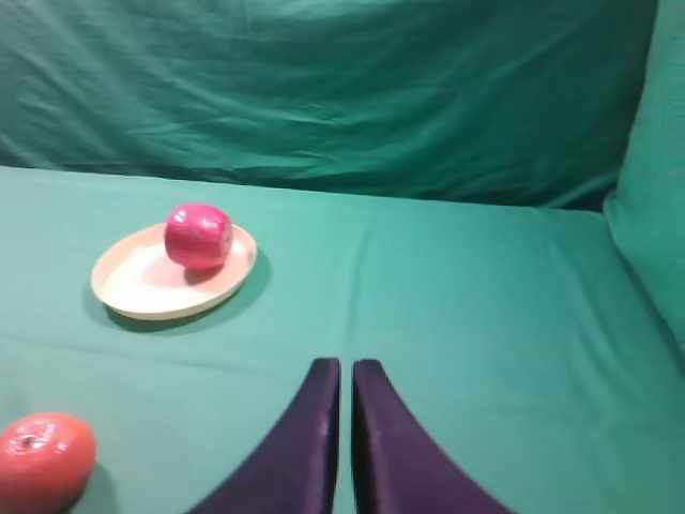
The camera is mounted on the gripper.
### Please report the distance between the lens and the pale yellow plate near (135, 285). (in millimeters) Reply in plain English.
The pale yellow plate near (135, 285) sits 613 millimeters from the camera.

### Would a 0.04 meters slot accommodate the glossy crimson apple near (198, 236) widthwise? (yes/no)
no

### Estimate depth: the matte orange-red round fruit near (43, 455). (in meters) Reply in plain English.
The matte orange-red round fruit near (43, 455) has a depth from the camera of 0.378 meters.

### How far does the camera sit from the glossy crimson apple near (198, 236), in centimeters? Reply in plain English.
The range from the camera to the glossy crimson apple near (198, 236) is 57.5 centimeters.

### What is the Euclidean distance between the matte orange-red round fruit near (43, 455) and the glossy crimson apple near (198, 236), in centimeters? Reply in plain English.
Straight-line distance, the matte orange-red round fruit near (43, 455) to the glossy crimson apple near (198, 236): 26.0 centimeters.

